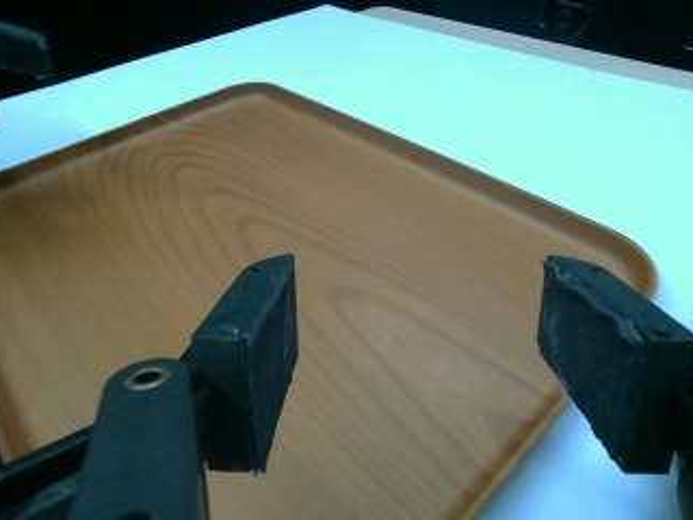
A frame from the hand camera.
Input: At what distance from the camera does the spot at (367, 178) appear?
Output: about 315 millimetres
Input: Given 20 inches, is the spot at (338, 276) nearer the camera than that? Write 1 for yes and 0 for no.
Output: 1
